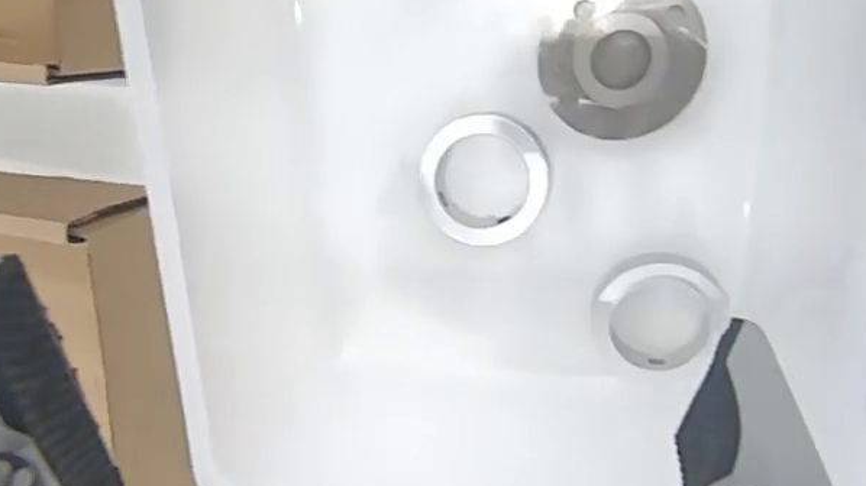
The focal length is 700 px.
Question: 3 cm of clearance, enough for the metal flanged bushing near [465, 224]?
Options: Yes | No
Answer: No

